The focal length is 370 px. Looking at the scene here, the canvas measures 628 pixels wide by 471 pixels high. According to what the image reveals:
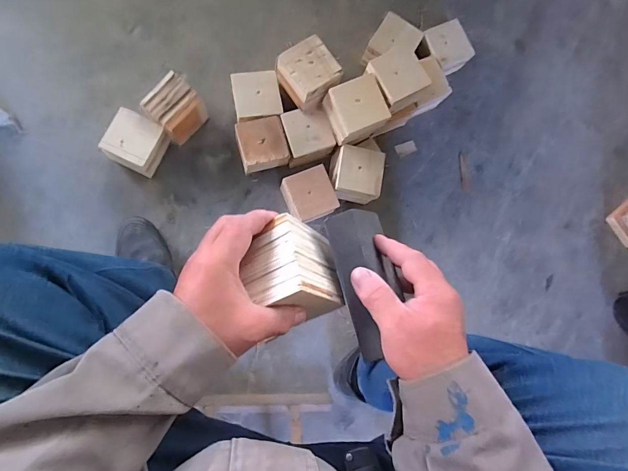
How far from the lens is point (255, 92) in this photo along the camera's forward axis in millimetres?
737

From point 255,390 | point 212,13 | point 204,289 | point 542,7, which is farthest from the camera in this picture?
point 542,7

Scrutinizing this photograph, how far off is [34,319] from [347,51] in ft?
2.679

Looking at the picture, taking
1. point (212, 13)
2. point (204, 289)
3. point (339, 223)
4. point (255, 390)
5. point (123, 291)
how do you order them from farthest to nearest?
1. point (212, 13)
2. point (255, 390)
3. point (123, 291)
4. point (339, 223)
5. point (204, 289)

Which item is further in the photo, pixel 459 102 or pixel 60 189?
pixel 459 102

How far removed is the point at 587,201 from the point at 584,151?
12.0cm

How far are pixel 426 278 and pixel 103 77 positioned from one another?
31.77 inches

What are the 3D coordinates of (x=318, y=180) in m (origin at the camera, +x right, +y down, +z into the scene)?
(0.009, -0.109, 0.730)

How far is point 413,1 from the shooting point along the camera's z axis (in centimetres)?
90.4

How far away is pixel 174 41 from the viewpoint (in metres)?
0.810

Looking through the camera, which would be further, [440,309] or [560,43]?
[560,43]

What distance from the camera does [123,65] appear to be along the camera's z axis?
0.782 meters

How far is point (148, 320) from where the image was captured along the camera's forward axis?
28.0 cm

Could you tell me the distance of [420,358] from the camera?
0.304 meters

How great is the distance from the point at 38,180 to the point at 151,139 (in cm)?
26.7

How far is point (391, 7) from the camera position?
89.5cm

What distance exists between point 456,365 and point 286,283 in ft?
0.493

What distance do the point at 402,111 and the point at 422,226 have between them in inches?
10.03

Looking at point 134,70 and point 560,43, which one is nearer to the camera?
point 134,70

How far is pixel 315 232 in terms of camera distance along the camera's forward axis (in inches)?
14.76

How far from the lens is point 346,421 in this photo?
2.441 feet

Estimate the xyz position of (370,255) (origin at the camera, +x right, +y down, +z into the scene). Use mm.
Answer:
(54, 19, 356)

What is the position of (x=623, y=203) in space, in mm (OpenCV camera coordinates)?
(720, -74, 893)
